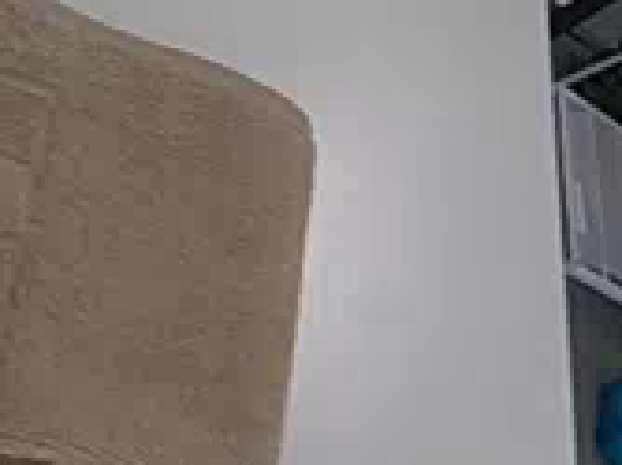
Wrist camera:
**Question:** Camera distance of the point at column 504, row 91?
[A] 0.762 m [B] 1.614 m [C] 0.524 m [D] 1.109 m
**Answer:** C

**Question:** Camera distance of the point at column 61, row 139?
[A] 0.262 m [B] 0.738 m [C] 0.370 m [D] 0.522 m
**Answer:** A

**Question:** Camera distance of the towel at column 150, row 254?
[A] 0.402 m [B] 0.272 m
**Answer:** B

